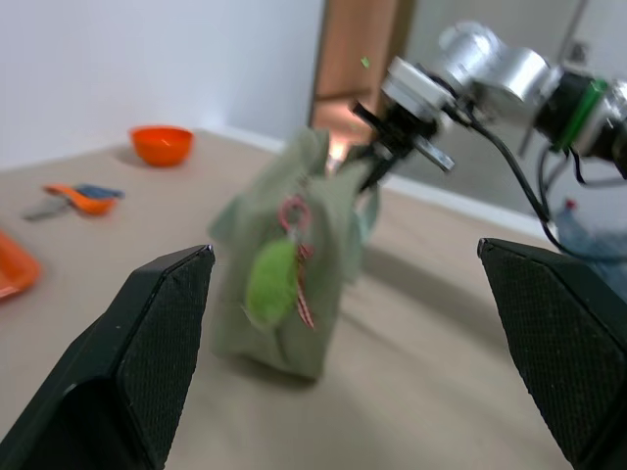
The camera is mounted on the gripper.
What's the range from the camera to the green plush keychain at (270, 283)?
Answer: 0.235 meters
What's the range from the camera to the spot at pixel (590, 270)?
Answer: 0.073 meters
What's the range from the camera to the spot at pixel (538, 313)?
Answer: 0.077 meters
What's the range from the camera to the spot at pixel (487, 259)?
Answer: 0.100 meters
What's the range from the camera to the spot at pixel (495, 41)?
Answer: 0.336 meters
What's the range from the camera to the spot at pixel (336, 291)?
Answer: 0.270 meters
